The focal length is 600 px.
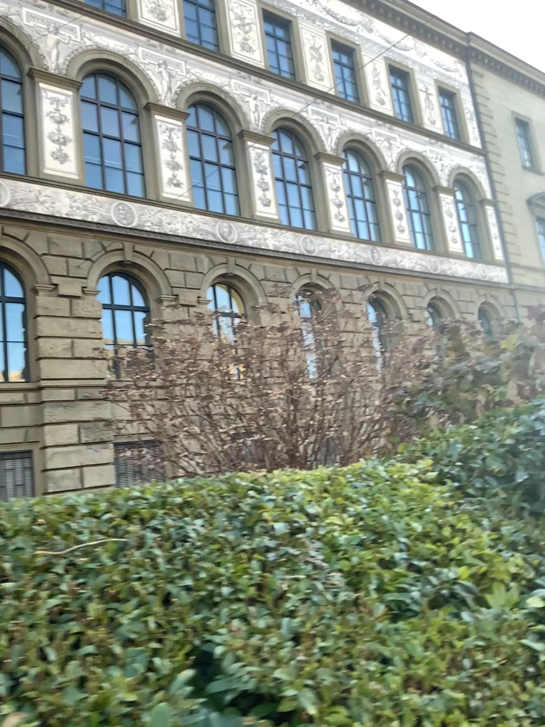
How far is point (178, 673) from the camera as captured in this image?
1.13 meters

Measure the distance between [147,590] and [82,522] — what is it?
0.35 meters

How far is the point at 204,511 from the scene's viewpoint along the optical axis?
1826 millimetres

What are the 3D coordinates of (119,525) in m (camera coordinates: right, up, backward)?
(-0.42, -0.47, -1.65)

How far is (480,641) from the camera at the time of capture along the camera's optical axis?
1.42 m

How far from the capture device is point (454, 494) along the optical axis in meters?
2.28

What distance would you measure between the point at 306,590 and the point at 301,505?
0.48 metres

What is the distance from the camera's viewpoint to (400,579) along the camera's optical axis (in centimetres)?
162

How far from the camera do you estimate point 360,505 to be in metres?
2.01

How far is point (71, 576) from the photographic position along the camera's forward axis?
1.37 m

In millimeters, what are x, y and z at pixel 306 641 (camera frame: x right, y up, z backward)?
(75, -607, -1276)

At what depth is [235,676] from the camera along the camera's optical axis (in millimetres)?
1156

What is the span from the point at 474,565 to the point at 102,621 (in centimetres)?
109

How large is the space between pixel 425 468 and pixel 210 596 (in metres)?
1.35

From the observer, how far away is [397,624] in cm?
140

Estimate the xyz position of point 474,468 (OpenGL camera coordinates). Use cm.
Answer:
(82, -46, -244)
